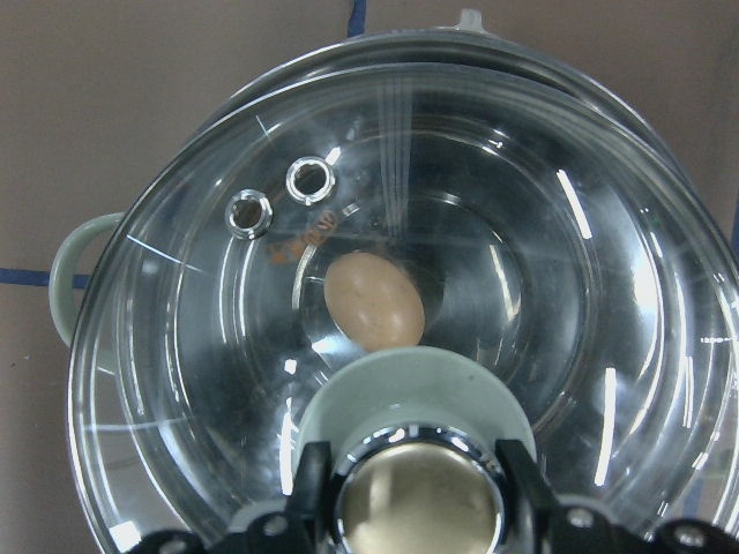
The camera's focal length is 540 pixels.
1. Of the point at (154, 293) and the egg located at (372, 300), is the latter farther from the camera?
Yes
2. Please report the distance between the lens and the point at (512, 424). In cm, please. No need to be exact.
Roughly 15 centimeters from the viewpoint.
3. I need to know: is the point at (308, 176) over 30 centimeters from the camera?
No
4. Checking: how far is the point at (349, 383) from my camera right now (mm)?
Around 155 millimeters.
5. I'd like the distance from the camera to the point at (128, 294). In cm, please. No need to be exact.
20 centimeters from the camera.
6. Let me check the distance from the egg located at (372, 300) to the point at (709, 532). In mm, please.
That's roughly 181 millimeters.
